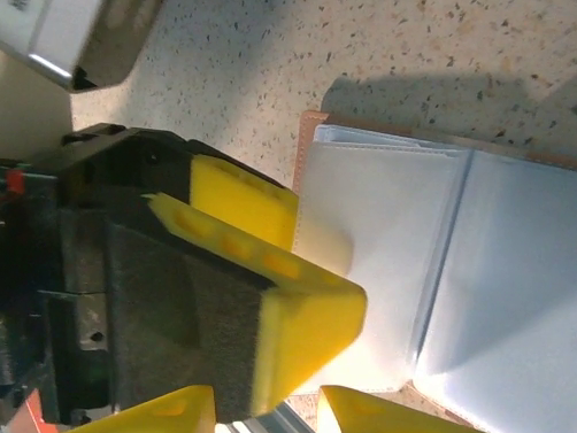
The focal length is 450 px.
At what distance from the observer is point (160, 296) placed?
0.096m

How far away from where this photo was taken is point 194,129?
29.5 centimetres

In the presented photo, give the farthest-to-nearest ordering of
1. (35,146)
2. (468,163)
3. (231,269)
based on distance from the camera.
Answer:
(468,163) → (35,146) → (231,269)

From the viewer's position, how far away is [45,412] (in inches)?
4.37

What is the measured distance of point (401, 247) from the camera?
177mm

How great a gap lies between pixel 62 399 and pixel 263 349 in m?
0.058

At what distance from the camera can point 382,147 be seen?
179 mm

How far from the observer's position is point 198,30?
27.9cm

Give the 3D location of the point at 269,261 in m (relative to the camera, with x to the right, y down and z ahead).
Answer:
(-0.005, 0.011, 0.111)

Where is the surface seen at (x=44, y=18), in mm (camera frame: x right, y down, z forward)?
(-53, -43, 97)

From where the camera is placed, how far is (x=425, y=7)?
0.173 m

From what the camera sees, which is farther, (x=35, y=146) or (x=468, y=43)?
(x=468, y=43)

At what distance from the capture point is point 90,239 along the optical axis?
98mm

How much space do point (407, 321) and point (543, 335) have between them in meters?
0.048

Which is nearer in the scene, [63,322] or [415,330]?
[63,322]

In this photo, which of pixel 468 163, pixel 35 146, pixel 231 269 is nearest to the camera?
pixel 231 269

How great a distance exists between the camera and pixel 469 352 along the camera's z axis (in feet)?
0.528

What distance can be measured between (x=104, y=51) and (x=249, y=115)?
146mm

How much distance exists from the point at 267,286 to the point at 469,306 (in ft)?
0.310

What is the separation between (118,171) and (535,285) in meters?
0.135

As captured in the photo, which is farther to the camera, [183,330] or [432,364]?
[432,364]

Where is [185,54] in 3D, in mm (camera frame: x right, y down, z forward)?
(-67, -105, 293)

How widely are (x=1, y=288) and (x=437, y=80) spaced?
0.514 ft
